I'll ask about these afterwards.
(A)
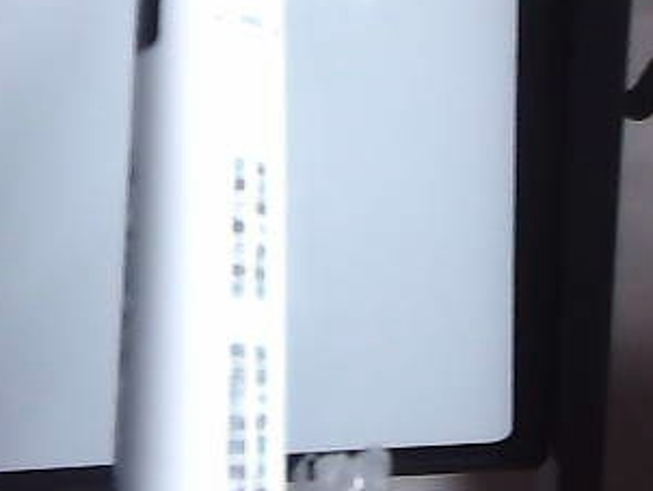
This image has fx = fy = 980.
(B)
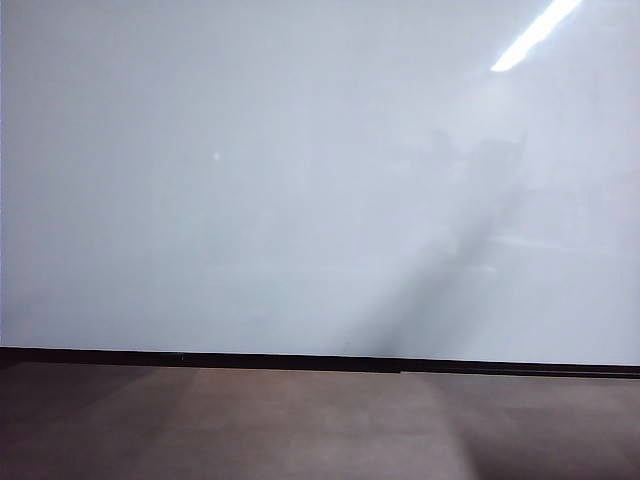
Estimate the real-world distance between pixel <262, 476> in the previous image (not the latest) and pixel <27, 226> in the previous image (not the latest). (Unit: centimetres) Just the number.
34
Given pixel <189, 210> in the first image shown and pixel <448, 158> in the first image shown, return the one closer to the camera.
pixel <189, 210> in the first image shown
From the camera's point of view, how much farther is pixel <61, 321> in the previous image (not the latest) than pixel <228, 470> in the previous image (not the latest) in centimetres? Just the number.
35
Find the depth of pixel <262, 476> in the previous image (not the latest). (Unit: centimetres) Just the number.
8
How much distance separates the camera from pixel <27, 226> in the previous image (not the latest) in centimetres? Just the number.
40
